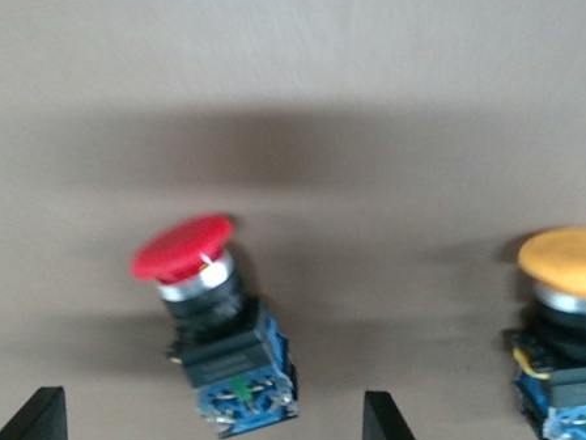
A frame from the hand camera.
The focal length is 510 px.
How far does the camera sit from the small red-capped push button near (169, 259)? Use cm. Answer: It's about 17.1 centimeters away.
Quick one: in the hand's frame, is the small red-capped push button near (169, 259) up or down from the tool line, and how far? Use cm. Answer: The gripper should go 4.5 centimeters up.
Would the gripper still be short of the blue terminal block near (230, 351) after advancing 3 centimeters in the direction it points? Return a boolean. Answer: False
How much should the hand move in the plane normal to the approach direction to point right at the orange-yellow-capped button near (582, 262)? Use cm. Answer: Shift 12.0 centimeters right and 4.5 centimeters up.
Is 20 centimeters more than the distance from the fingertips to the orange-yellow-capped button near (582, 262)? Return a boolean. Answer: True
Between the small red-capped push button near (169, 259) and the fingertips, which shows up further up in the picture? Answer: The small red-capped push button near (169, 259) is further up in the picture.
